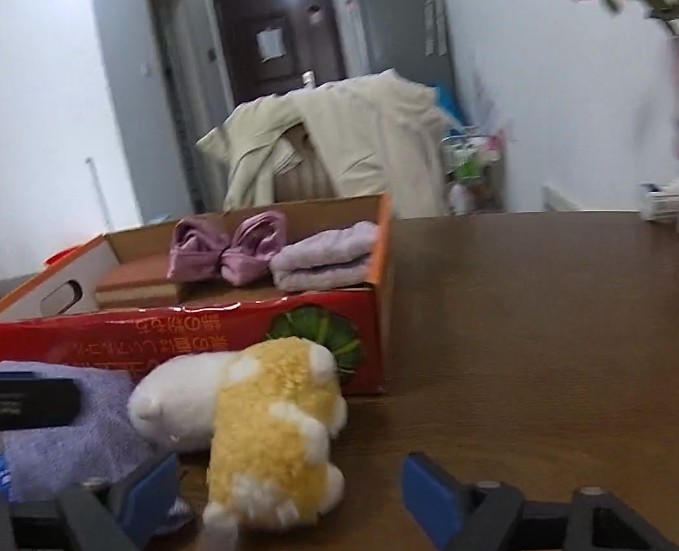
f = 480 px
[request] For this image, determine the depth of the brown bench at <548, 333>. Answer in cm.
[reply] 32.0 centimeters
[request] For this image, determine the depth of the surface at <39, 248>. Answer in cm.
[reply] 284.2 centimeters
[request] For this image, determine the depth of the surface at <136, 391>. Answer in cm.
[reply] 23.4 centimeters
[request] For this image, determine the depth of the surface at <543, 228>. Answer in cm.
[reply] 52.7 centimeters
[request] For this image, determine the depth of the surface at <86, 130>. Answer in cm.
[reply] 251.5 centimeters
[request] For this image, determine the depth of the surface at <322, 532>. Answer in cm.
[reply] 18.9 centimeters
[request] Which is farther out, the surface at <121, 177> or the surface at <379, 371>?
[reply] the surface at <121, 177>
